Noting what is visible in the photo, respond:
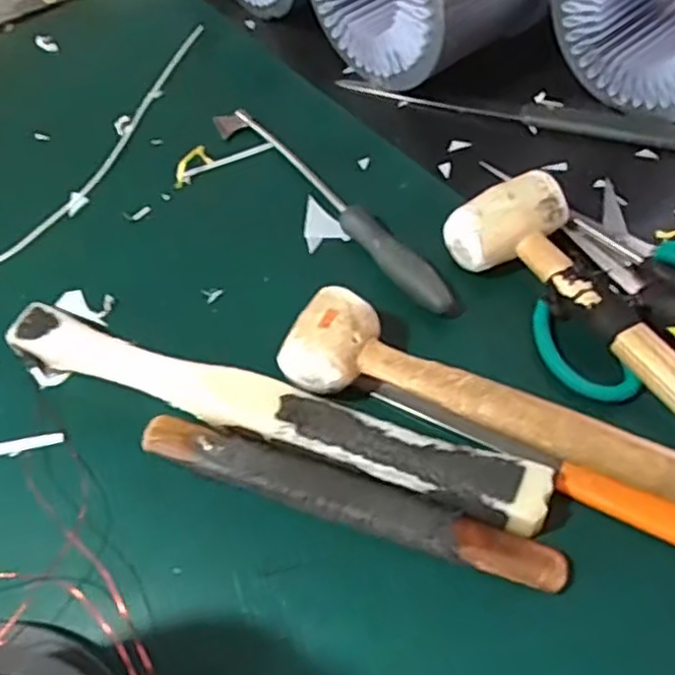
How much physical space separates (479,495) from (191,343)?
0.673 feet

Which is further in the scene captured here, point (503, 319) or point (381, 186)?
point (381, 186)

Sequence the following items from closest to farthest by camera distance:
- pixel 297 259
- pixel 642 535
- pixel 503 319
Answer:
pixel 642 535 < pixel 503 319 < pixel 297 259

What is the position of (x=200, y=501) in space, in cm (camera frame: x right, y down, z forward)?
(-7.6, 9.1, 38.1)

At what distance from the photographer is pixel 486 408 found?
35.3cm

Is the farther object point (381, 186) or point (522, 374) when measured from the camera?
point (381, 186)

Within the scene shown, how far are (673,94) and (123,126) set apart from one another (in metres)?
0.43

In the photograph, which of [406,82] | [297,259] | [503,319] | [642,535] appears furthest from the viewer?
[406,82]

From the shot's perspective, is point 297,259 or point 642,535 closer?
point 642,535

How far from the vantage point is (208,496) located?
38.2 cm

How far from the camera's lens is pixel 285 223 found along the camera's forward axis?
49.0 centimetres

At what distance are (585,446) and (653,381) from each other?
2.59 inches

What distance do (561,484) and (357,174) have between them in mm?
277

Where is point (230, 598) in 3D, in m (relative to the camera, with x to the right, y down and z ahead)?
(-0.054, 0.131, 0.346)

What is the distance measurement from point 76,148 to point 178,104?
3.56 inches

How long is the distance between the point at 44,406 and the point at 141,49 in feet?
1.17

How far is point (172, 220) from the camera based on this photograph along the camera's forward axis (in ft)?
1.65

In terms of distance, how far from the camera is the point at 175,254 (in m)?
0.49

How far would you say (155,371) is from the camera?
0.41 metres

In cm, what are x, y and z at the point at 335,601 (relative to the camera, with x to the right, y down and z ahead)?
(-0.1, 13.1, 33.9)

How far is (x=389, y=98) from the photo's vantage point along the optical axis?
57.2 centimetres

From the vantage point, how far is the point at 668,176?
0.50m

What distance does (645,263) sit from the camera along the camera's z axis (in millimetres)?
432
